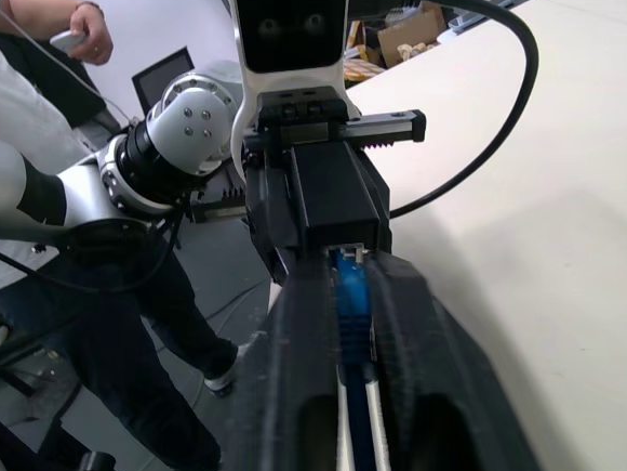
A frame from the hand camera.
Question: i need the depth for the spot at x=144, y=393
Answer: Somewhere near 866 mm.

Question: how far away is the spot at x=249, y=56 from the camera in this shot
Answer: Maybe 162 mm.

Question: The spot at x=342, y=210 is how far from the spot at x=191, y=196?
Answer: Around 236 mm, point to point.

Question: What is the distance between the camera and the spot at x=342, y=210?
Answer: Maybe 117 mm.

Question: distance camera the spot at x=535, y=258
Answer: Around 257 mm.

Question: what is distance of the spot at x=248, y=49 to the camera
Answer: 159 mm from the camera.

Question: The spot at x=542, y=403 and the spot at x=191, y=196: which one is nearer to the camera?
Answer: The spot at x=542, y=403, I think.

